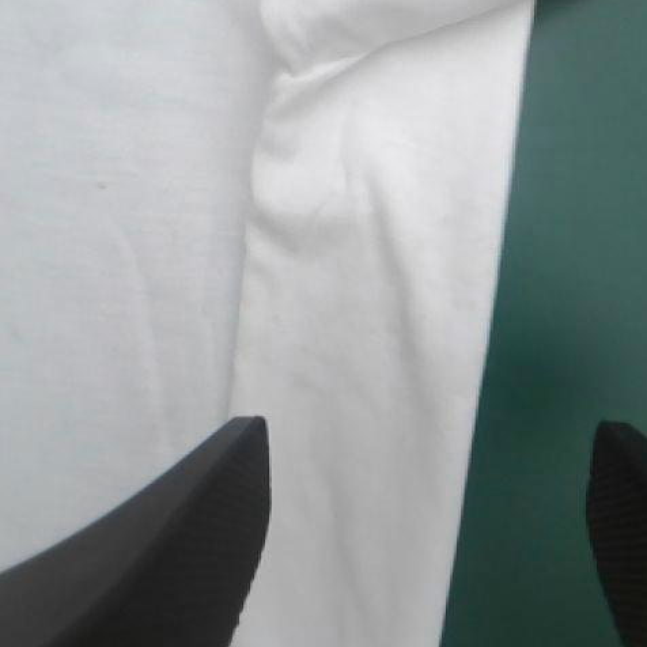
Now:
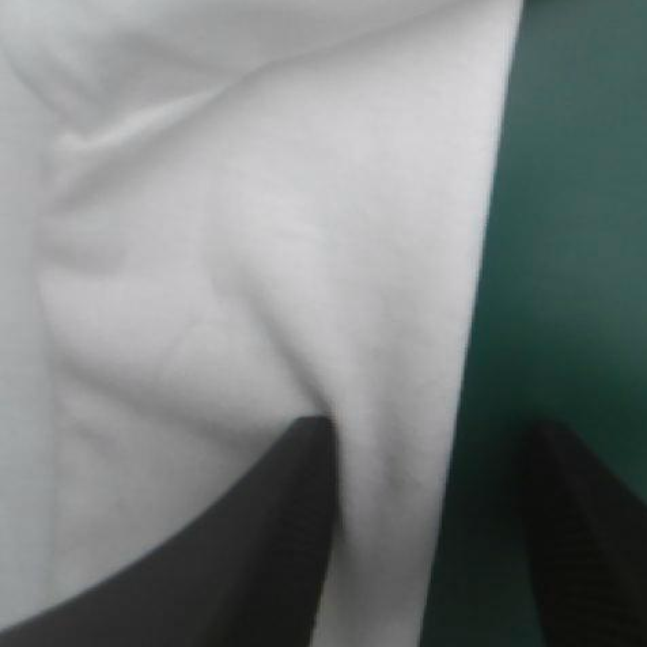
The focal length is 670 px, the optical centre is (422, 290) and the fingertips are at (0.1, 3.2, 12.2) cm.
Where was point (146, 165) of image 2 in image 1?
[316, 99]
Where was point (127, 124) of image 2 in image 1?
[315, 71]
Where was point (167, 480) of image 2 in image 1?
[305, 302]
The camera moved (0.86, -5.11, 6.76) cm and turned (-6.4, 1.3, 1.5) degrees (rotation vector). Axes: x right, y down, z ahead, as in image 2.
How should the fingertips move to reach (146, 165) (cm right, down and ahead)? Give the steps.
Match in image 1: (316, 99)
Lens distortion: small
Corrected for the turn = (316, 99) rotated by (6.4, -1.3, -1.5) degrees = (290, 17)
Shift in y = 17 − 165 = -148 px
Pixels from centre = 17 − 290 = -273 px
Depth = (focal length × move down − pixels from centre × move ahead) ÷ shift = (670 × (-5.11) − (-273) × 6.76) ÷ (-148) = (-3423.7 − (-1845.48)) ÷ (-148) = -1578.22 ÷ (-148) = 10.7 cm
Right of the camera = (x − centre x) × depth ÷ focal length = (146 − 422) × 10.7 ÷ 670 = -4.4 cm
Down from the camera = (y − centre y) × depth ÷ focal length = (165 − 290) × 10.7 ÷ 670 = -2.0 cm
From the fingertips = (right, down, depth) − fingertips = (-4.4, -2.0, 10.7) − (0.1, 3.2, 12.2) = (-4.5, -5.2, -1.5) cm
Between the fingers? no
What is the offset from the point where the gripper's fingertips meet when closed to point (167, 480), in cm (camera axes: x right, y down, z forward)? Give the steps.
Match in image 1: (305, 302)
Lens distortion: small
Corrected for the turn = (305, 302) rotated by (6.4, -1.3, -1.5) degrees = (288, 230)
Shift in y = 230 − 480 = -250 px
Pixels from centre = 230 − 290 = -60 px
Depth = (focal length × move down − pixels from centre × move ahead) ÷ shift = (670 × (-5.11) − (-60) × 6.76) ÷ (-250) = (-3423.7 − (-405.6)) ÷ (-250) = -3018.1 ÷ (-250) = 12.1 cm
Right of the camera = (x − centre x) × depth ÷ focal length = (167 − 422) × 12.1 ÷ 670 = -4.6 cm
Down from the camera = (y − centre y) × depth ÷ focal length = (480 − 290) × 12.1 ÷ 670 = 3.4 cm
From the fingertips = (right, down, depth) − fingertips = (-4.6, 3.4, 12.1) − (0.1, 3.2, 12.2) = (-4.7, 0.2, -0.1) cm
Between the fingers? maybe
